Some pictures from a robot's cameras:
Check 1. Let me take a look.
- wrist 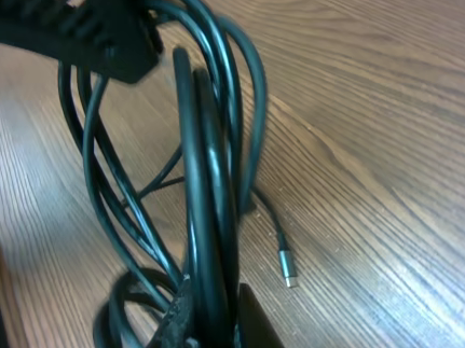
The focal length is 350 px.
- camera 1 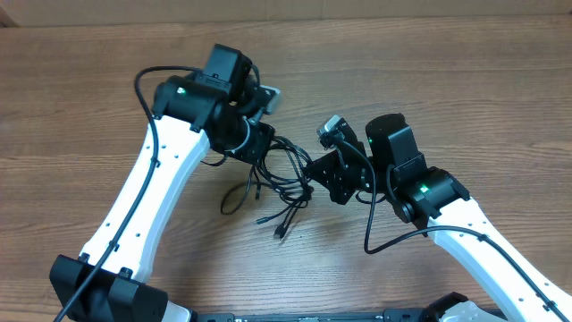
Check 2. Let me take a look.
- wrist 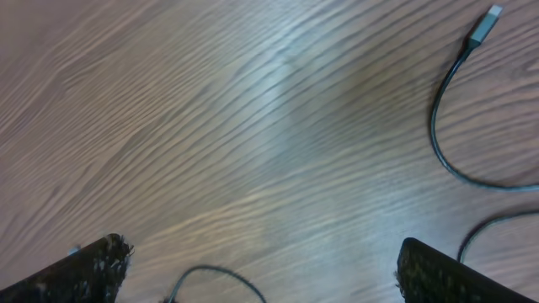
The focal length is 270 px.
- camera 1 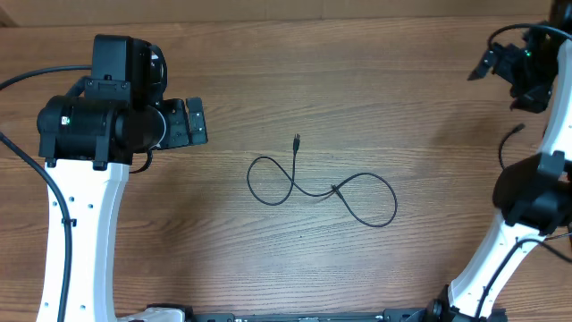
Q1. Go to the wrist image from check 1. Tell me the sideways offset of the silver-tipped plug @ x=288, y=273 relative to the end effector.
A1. Best guess: 47 mm right.

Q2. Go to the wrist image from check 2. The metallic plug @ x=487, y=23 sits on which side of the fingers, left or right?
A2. Right!

